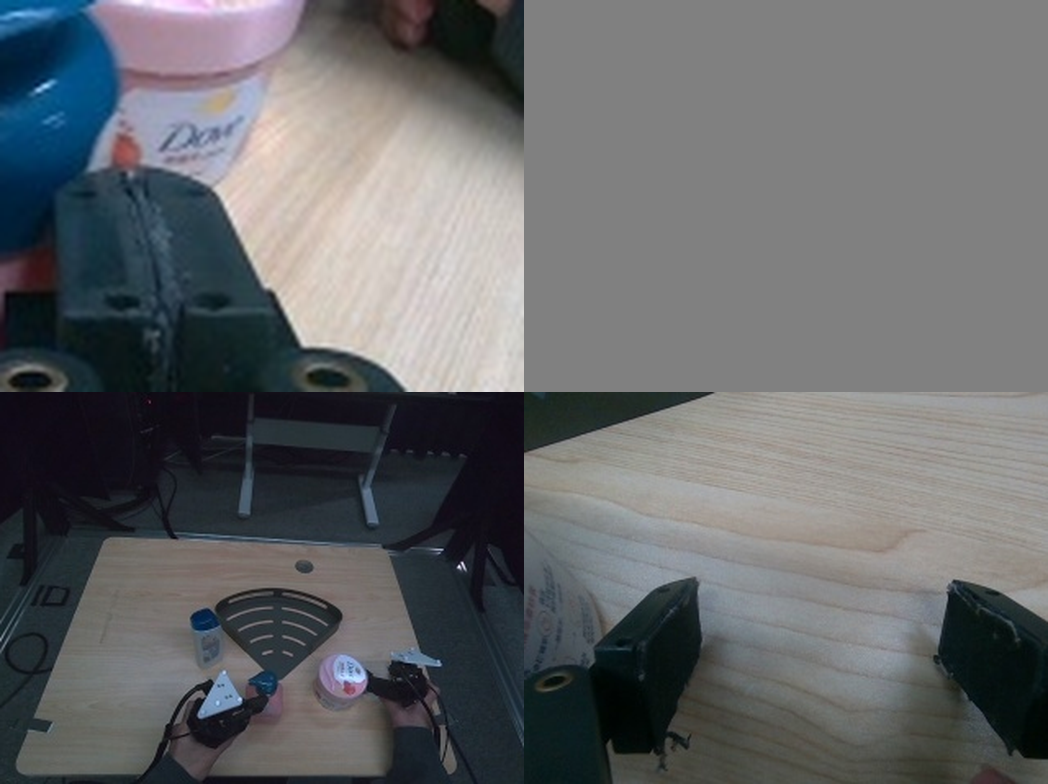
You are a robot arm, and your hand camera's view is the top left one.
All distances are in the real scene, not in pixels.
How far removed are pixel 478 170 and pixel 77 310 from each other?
271mm

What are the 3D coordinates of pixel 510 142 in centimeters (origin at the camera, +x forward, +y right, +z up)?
(35.3, 8.8, 2.0)

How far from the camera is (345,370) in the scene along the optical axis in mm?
79

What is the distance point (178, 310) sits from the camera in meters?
0.082

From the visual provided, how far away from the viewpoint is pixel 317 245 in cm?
28.2

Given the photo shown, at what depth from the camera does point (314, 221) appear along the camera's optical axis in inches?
11.42

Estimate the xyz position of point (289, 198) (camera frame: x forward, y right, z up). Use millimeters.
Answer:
(295, 8, -1)

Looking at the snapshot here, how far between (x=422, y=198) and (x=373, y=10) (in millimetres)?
119

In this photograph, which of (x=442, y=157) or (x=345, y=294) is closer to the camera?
(x=345, y=294)

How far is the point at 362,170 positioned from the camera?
316mm

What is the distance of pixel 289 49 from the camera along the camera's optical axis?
1.177 feet

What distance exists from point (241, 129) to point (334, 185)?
4.5 cm

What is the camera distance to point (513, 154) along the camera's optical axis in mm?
347

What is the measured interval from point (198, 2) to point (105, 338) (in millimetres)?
165

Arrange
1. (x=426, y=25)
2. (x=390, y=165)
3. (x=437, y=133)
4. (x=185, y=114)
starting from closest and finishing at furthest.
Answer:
1. (x=185, y=114)
2. (x=390, y=165)
3. (x=437, y=133)
4. (x=426, y=25)

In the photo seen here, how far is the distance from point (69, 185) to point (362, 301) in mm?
174

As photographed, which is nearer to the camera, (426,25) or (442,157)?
(442,157)

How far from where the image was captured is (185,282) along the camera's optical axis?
3.40 inches

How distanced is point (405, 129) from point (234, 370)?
0.873 ft

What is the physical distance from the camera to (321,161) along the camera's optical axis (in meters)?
0.314

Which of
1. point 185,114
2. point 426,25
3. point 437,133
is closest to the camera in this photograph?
point 185,114

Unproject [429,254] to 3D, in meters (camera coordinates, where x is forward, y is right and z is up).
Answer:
(0.294, 0.051, -0.019)

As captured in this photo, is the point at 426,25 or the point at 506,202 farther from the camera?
the point at 426,25
